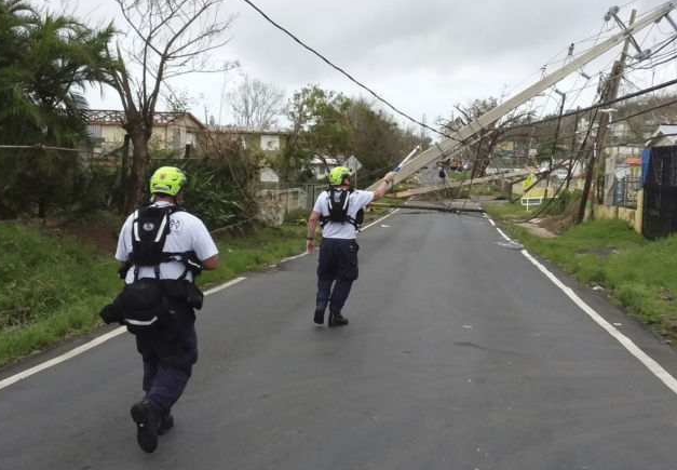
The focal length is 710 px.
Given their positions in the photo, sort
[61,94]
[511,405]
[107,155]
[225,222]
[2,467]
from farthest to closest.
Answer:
[225,222] > [107,155] > [61,94] > [511,405] > [2,467]

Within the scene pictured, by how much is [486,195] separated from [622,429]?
210 feet

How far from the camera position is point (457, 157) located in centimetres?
2934

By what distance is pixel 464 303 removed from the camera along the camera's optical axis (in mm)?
10144

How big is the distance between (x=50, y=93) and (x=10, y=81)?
0.88 meters

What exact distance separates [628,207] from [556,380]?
65.1ft

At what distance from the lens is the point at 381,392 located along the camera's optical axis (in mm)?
5621

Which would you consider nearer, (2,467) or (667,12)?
(2,467)

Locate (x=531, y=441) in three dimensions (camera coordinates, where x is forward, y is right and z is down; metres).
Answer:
(4.56, 1.24, 1.32)

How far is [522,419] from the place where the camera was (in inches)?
196

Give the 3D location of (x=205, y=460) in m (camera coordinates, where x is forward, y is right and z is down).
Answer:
(4.30, -0.79, 1.35)

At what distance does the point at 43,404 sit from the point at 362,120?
59480 mm

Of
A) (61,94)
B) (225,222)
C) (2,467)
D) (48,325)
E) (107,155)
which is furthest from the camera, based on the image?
(225,222)

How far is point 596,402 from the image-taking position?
17.8 ft

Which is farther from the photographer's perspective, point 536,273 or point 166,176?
point 536,273

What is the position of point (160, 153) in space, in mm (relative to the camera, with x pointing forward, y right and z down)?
(18533, -4591, -2089)

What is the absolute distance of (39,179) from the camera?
12.0 metres

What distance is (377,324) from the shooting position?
8398 mm

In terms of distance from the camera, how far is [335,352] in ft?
22.9

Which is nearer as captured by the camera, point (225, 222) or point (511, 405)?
point (511, 405)

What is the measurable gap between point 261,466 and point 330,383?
1.74 m

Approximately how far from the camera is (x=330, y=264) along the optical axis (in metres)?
8.04

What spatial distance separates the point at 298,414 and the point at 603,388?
8.41 feet
